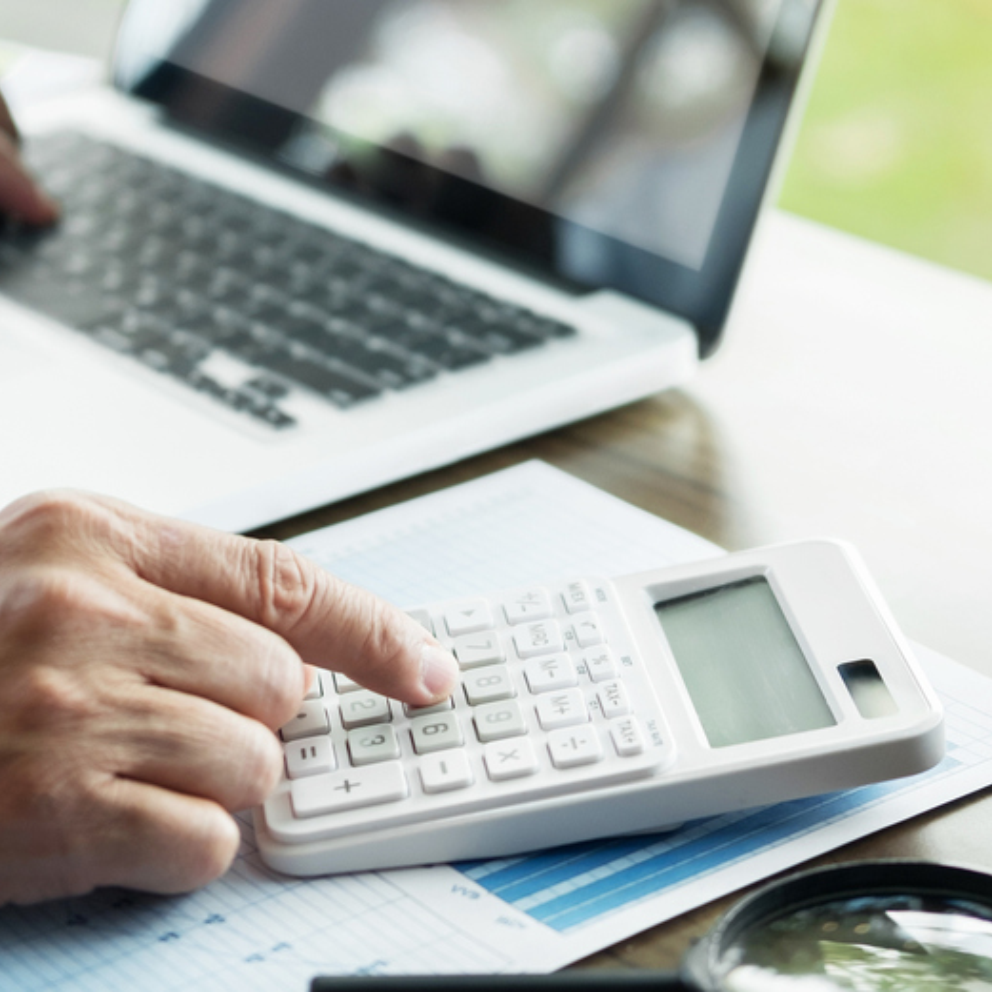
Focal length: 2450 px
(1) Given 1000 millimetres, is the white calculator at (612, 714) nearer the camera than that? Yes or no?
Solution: Yes.
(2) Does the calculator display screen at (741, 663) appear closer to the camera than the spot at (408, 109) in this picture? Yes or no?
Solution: Yes.
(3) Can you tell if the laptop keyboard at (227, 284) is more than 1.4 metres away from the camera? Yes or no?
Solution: No.
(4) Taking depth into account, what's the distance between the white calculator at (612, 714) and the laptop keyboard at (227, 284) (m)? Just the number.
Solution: 0.246
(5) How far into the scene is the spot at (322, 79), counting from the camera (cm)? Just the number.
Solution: 74.9
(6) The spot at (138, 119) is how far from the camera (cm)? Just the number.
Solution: 80.9
